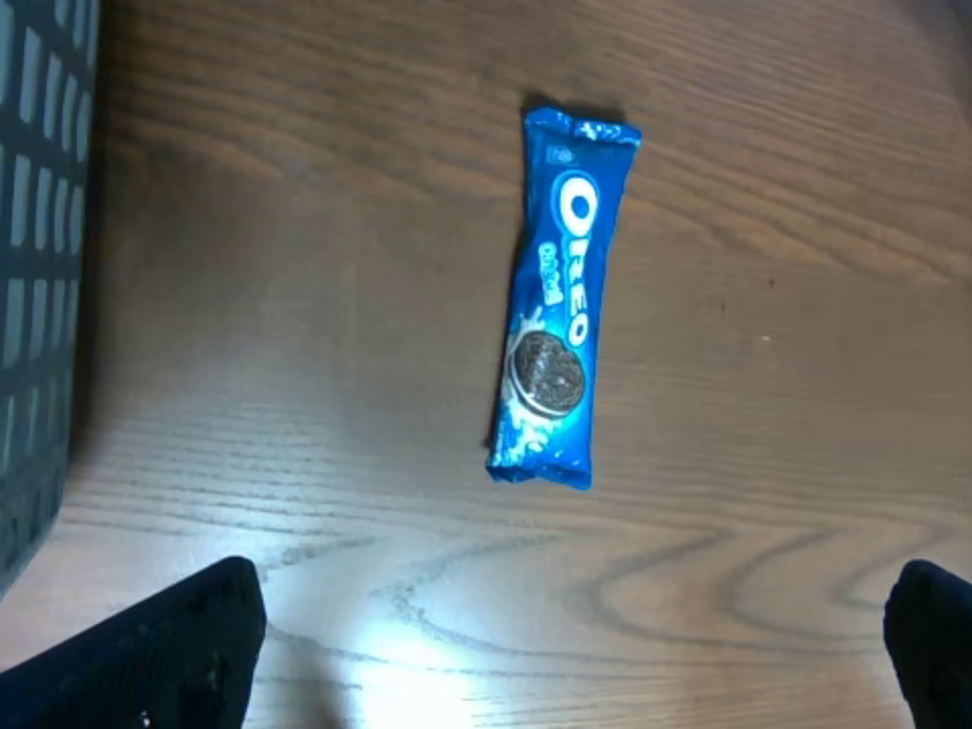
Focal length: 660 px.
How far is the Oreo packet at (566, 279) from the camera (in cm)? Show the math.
True size: about 19.2 cm
Edge pixels: (544, 476), (584, 120)
Size in the image = sqrt((584 - 544)^2 + (476 - 120)^2) = 358 px
Distance = focal length * true size / size in the image = 660 * 19.2 / 358 = 35.4 cm
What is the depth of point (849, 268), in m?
0.44
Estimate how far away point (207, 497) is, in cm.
32.4
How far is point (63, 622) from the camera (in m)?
0.31
